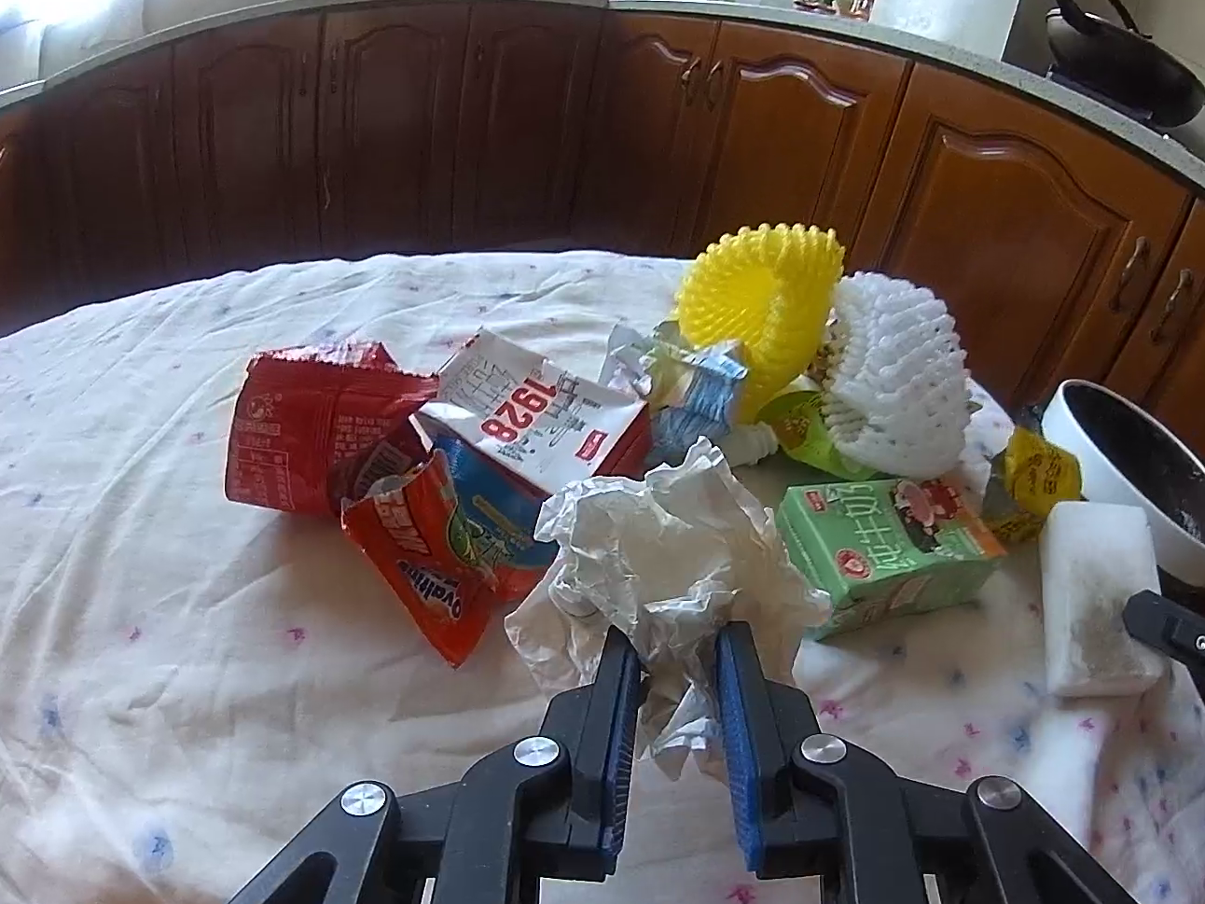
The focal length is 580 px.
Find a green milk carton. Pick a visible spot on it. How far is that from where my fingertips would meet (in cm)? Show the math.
Where the fingertips would meet: at (679, 644), depth ~ 13.1 cm
Green milk carton: at (885, 551), depth ~ 19.8 cm
Forward = object depth - fingertip depth = 19.8 - 13.1 = 6.7 cm
Right of the fingertips ~ 7.4 cm
Down from the fingertips ~ -1.4 cm
Total distance = sqrt(forward**2 + right**2 + down**2) = sqrt(6.7**2 + 7.4**2 + (-1.4)**2) = 10.1 cm
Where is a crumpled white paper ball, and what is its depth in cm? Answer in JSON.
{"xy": [661, 556], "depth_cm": 11.0}
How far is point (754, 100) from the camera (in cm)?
88.5
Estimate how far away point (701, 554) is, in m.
0.113
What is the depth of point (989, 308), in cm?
71.6
